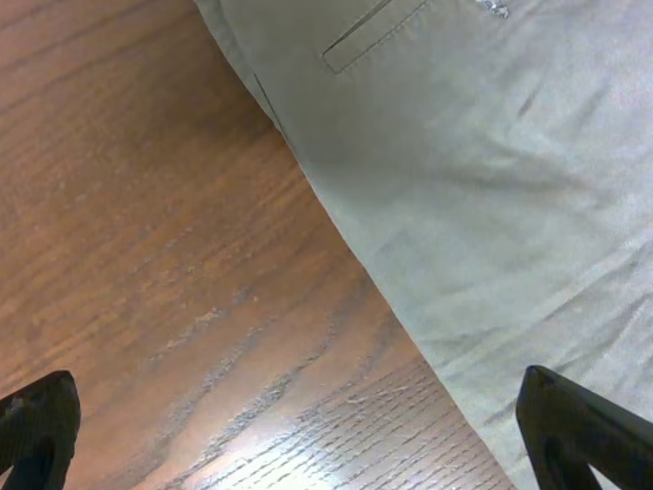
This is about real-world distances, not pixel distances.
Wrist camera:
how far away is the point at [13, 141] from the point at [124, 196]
Approximately 0.06 meters.
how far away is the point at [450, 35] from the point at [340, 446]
Approximately 0.19 meters.
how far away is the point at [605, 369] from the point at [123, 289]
Approximately 0.21 meters.
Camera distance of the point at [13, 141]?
Approximately 0.20 meters.
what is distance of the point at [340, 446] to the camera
Approximately 0.21 meters.
